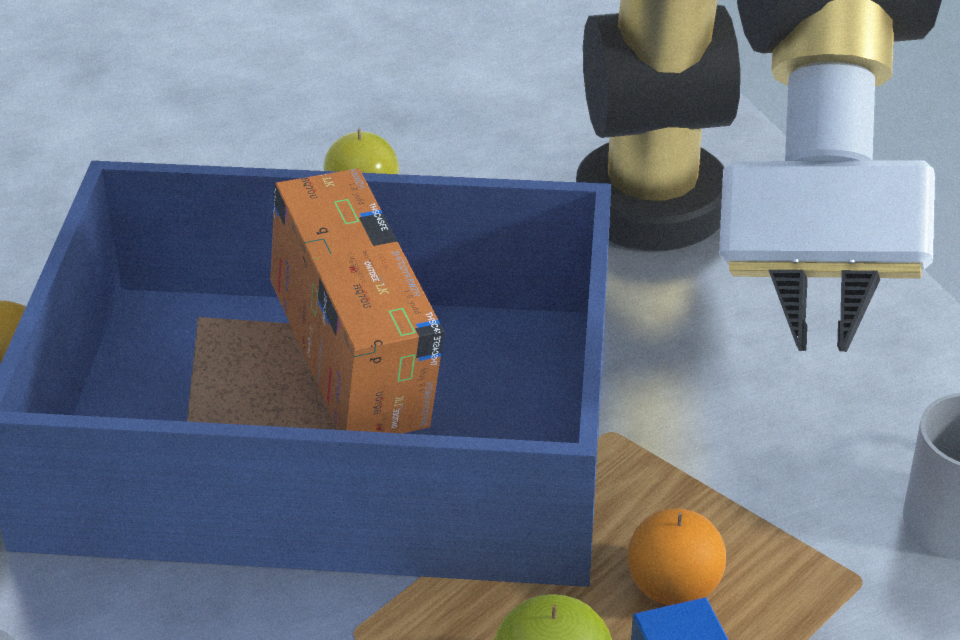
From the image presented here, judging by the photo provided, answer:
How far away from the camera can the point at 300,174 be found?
1406 mm

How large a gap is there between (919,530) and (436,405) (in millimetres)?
361

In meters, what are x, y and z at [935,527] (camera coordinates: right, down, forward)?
(0.308, 0.140, 1.248)

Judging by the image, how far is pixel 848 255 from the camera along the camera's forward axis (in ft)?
3.705

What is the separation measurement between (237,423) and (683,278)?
0.439 metres

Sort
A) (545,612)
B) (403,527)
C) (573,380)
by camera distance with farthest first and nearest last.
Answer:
(573,380) > (403,527) > (545,612)

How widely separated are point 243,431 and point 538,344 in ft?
1.053

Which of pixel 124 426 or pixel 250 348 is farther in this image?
pixel 250 348

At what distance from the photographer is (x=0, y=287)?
1496 millimetres

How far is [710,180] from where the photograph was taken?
1.546m

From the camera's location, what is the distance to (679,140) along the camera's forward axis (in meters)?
1.491

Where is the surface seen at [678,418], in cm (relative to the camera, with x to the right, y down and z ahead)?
(14.7, 7.3, 136.8)

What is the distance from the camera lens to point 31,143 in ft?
5.442

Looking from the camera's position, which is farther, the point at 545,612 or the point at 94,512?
the point at 94,512

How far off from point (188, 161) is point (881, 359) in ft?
2.067

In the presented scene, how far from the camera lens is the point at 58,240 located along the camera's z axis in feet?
4.403

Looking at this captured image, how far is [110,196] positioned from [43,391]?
199mm

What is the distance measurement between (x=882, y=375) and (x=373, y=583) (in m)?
0.433

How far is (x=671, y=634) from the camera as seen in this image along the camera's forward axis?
114.0 cm

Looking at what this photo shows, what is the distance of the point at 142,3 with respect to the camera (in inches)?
73.01

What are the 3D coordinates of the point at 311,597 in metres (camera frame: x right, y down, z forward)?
(-0.112, 0.185, 1.232)

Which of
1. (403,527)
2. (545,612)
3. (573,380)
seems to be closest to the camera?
(545,612)

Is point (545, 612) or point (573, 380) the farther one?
point (573, 380)
